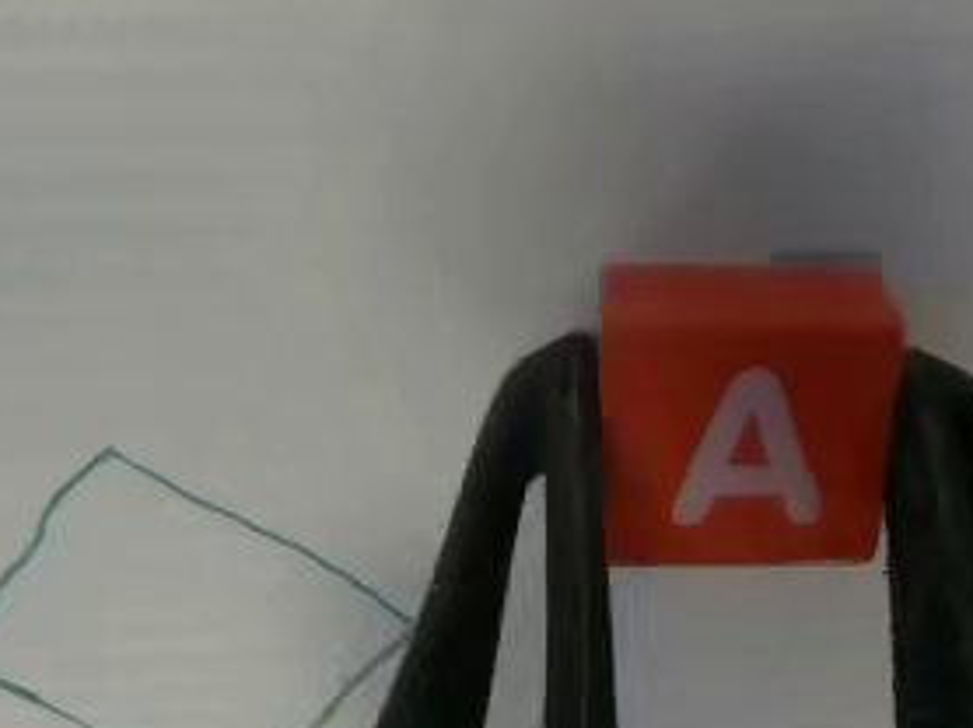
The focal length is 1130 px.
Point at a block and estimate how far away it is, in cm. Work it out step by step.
Position in the image: (754, 355)
Endpoints: (754, 267), (754, 561)
Size in the image = 561 - 267 = 294 px
True size ≈ 3.0 cm
Depth = focal length × true size / size in the image = 1130 × 3.0 / 294 = 11.5 cm
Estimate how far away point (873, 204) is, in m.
0.12
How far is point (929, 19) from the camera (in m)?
0.11
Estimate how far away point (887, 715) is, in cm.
15.2
